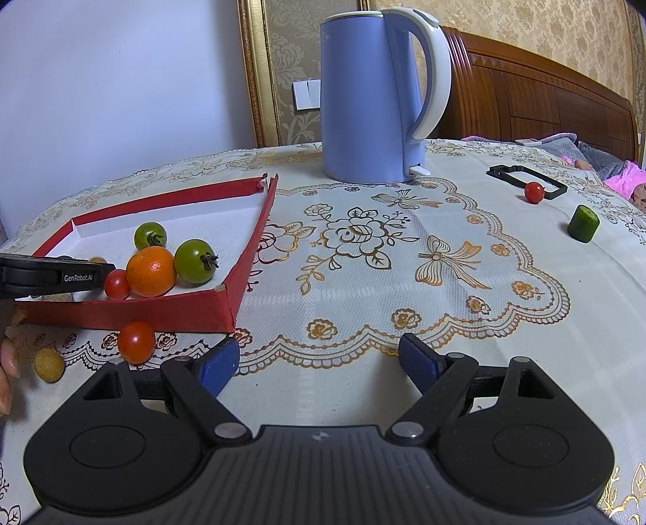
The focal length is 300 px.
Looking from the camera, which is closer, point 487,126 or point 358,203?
point 358,203

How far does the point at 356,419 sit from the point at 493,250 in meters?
0.19

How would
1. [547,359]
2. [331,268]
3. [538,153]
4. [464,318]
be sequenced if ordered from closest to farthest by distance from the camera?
[547,359] < [464,318] < [331,268] < [538,153]

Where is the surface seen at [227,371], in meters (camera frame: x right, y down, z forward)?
(-0.038, 0.041, 0.115)

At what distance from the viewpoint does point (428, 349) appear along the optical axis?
0.11 metres

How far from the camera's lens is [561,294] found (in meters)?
0.18

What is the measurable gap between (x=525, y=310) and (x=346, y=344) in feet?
0.41

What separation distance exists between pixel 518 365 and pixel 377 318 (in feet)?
0.36

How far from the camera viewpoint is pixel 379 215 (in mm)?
294

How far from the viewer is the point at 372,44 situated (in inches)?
10.95

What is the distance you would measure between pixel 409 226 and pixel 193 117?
858mm

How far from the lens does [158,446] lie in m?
0.05

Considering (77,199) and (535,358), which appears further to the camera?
(77,199)

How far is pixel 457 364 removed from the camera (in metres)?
0.09

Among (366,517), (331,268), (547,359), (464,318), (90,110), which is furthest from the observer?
(90,110)

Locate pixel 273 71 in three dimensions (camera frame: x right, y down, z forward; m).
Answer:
(-0.134, -0.570, 0.725)

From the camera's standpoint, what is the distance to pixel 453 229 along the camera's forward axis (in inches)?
10.33

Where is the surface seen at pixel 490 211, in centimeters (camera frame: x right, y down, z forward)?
(18.7, -6.4, 29.0)

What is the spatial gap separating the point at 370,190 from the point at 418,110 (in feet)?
0.40

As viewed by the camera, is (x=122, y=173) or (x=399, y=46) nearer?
(x=399, y=46)

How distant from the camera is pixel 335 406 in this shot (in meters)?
0.14

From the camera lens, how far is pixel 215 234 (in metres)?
0.29

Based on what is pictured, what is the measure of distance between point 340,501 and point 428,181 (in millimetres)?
396
